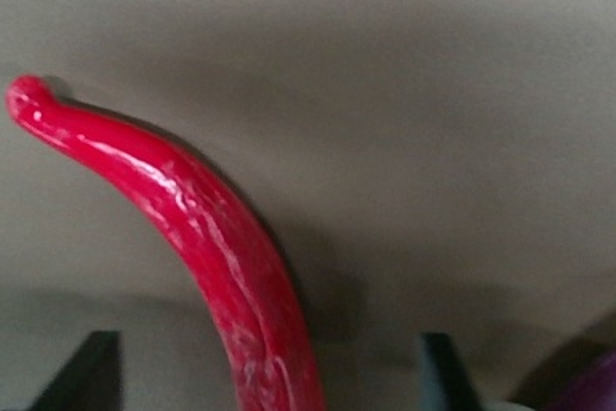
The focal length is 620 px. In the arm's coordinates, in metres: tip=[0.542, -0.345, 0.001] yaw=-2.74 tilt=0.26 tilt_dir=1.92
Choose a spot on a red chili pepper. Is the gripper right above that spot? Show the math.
Red chili pepper: pixel (205, 223)
Going straight down, the gripper lands at: (270, 356)
Gap right in the image ~ -0.013 m
Gap up in the image ~ 0.043 m
Image right, in the arm's axes = (cos(yaw), sin(yaw)) = (cos(-2.74), sin(-2.74)) = (-0.920, -0.391)
Image up, in the arm's axes = (-sin(yaw), cos(yaw)) = (0.391, -0.920)
Move = gap right * image right + gap up * image up = -0.013 * (-0.920, -0.391) + 0.043 * (0.391, -0.920) = (0.029, -0.034) m
New position = tip + move = (0.542, -0.345) + (0.029, -0.034) = (0.571, -0.379) m
Length of the move = sqrt(0.029**2 + (-0.034)**2) = 0.045 m
Lined up (within 0.02 m)? 0.045 >= 0.02, so no
